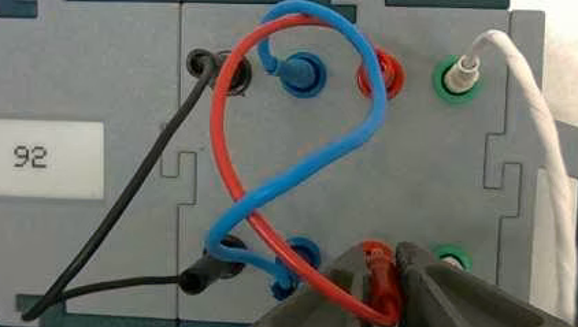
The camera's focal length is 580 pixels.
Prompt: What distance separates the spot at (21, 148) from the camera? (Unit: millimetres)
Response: Around 194 mm.

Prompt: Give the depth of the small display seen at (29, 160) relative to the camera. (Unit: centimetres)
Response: Around 19.4 cm.

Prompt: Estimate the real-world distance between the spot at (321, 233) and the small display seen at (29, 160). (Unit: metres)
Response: Around 0.096 m.

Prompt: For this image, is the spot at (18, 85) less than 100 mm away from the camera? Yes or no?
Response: No.

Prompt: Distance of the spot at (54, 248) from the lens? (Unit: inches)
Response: Around 7.7 in.

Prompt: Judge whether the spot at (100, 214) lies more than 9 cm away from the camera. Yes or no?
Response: Yes.

